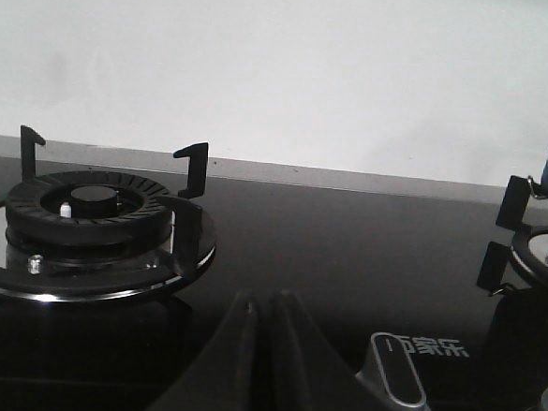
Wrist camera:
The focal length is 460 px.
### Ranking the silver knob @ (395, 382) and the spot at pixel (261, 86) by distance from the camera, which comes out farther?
the spot at pixel (261, 86)

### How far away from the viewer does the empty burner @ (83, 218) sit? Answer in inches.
~12.3 in

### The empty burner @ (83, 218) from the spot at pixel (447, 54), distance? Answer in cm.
~47.2 cm

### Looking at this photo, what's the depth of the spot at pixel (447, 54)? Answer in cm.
~57.3 cm

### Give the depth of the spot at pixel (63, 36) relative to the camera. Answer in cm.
~52.7 cm

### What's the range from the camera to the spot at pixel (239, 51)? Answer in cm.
~54.8 cm

